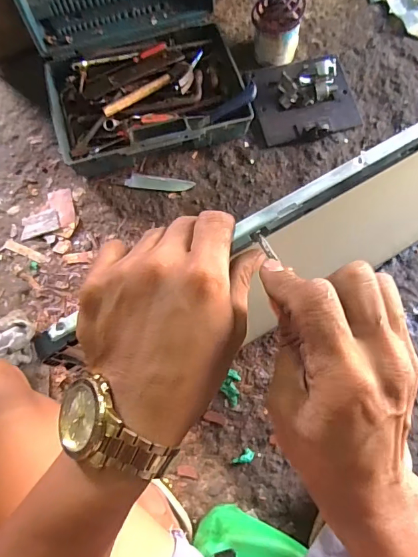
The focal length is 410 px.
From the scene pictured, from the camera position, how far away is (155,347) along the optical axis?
20.6 centimetres

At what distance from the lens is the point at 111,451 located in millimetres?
207

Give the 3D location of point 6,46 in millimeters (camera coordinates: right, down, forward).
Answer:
(-461, -529, 922)

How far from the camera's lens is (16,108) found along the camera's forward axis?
0.981 m

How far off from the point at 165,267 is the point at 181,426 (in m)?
0.083

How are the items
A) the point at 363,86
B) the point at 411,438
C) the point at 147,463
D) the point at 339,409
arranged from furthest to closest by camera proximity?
the point at 363,86
the point at 411,438
the point at 147,463
the point at 339,409

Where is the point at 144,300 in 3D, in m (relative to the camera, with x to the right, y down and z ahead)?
(-0.033, 0.011, 0.208)

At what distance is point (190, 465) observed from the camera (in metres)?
0.717

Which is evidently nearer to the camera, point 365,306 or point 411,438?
point 365,306

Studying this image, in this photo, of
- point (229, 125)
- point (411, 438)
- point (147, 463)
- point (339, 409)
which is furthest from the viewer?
point (229, 125)

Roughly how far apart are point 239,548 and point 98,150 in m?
0.789

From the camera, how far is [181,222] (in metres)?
0.244

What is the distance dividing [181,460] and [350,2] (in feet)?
3.837

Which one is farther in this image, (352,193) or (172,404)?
(352,193)

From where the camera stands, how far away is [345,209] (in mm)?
780

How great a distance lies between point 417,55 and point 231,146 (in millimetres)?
530

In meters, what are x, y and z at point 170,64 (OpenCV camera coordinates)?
(-0.090, -0.497, 0.942)

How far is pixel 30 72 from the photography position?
0.973 metres

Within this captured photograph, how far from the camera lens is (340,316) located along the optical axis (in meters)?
0.191

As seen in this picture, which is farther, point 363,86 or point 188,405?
point 363,86

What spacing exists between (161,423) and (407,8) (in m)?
1.240

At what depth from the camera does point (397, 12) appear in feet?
3.375

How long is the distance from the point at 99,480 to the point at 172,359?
3.05 inches
